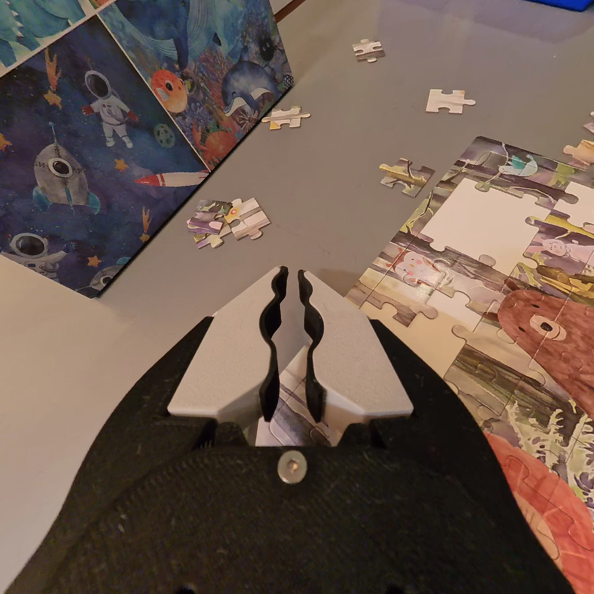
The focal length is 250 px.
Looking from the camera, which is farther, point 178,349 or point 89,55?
point 89,55

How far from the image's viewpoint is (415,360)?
3.11 inches

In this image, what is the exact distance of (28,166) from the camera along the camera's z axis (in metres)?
0.151

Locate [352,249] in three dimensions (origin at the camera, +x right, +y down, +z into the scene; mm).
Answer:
(42, -36, 189)

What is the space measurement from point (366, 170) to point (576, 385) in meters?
0.201

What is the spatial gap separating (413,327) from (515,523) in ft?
0.397

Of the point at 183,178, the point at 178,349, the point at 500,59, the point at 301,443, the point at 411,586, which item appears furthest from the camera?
the point at 500,59

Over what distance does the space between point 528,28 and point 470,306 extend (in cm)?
33.9

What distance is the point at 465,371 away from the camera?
5.74 inches

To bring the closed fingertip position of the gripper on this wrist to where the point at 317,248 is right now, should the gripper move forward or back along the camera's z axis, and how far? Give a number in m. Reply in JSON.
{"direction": "forward", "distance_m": 0.040}

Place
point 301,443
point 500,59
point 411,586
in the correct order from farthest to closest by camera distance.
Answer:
point 500,59
point 301,443
point 411,586

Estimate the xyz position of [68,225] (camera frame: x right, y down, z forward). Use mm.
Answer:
(-158, -50, 172)

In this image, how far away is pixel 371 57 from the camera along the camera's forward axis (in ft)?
0.929

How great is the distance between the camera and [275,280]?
0.122 metres

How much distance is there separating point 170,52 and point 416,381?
10.66 inches

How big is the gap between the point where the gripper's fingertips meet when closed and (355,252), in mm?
59

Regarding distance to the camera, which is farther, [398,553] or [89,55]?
[89,55]

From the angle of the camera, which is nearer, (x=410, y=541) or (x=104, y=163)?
(x=410, y=541)

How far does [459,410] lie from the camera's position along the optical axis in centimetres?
6.5

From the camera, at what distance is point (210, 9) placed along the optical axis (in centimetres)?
19.8

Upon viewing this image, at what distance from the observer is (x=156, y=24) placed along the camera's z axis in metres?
0.176

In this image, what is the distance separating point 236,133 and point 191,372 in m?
0.253

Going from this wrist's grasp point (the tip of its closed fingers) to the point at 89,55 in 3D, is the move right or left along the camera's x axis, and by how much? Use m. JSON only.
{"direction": "left", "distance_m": 0.130}

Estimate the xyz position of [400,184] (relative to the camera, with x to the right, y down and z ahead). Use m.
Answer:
(0.086, -0.094, 0.207)

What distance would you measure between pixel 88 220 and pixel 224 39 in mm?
189

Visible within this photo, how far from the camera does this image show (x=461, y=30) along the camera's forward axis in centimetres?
28.0

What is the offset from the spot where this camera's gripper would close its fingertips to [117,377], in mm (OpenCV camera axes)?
(-124, 70, 19)
